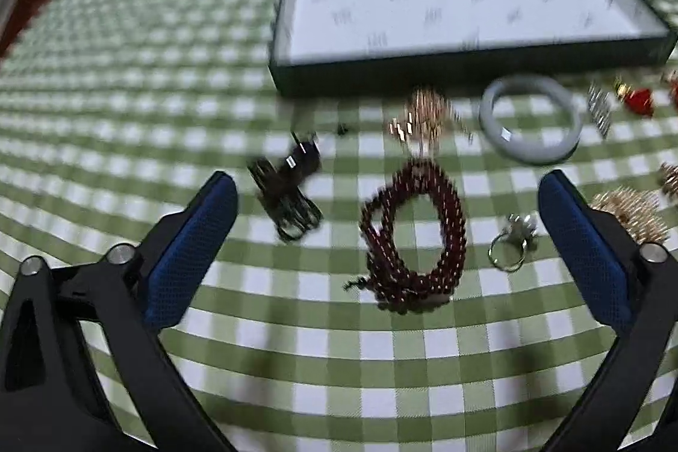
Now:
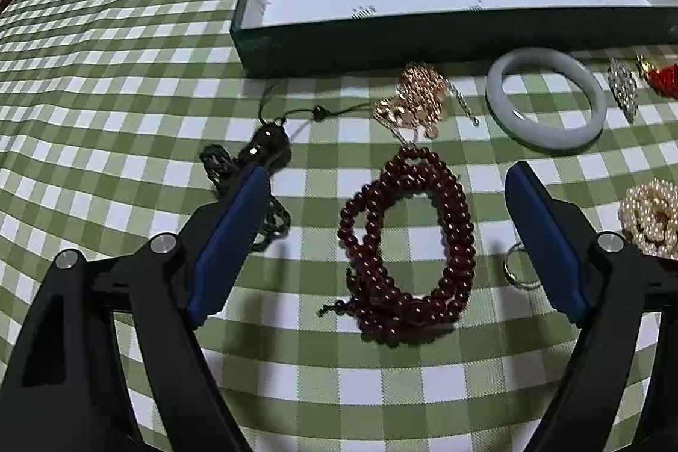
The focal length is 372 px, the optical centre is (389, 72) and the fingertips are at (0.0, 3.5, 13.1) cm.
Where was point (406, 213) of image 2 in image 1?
[413, 210]
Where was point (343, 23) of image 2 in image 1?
[361, 54]
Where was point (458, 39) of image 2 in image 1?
[457, 66]
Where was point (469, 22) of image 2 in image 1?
[467, 54]
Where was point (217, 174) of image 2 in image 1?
[262, 181]
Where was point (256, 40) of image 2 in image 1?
[287, 66]
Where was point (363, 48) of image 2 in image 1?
[377, 74]
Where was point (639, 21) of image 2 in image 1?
[619, 48]
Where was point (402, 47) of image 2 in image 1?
[410, 73]
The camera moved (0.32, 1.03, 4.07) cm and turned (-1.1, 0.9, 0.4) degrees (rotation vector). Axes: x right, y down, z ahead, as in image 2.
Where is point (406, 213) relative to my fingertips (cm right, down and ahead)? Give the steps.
Same point in image 1: (413, 210)
Lens distortion: too large to triangulate
Depth by eye ≈ 14.5 cm
Right of the camera ≈ 0.7 cm
Down from the camera ≈ 5.8 cm
Offset = (right, down, depth) - fingertips = (0.7, 5.8, 14.5) - (0.0, 3.5, 13.1) = (0.7, 2.3, 1.4) cm
If I closed now, would that point be between the fingertips? no
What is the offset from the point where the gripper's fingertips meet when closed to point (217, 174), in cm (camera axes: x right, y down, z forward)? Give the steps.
Same point in image 1: (262, 181)
Lens distortion: too large to triangulate
Depth by eye ≈ 13.7 cm
Right of the camera ≈ -7.0 cm
Down from the camera ≈ 4.2 cm
Offset = (right, down, depth) - fingertips = (-7.0, 4.2, 13.7) - (0.0, 3.5, 13.1) = (-7.0, 0.7, 0.6) cm
If I closed now, would that point be between the fingertips? no
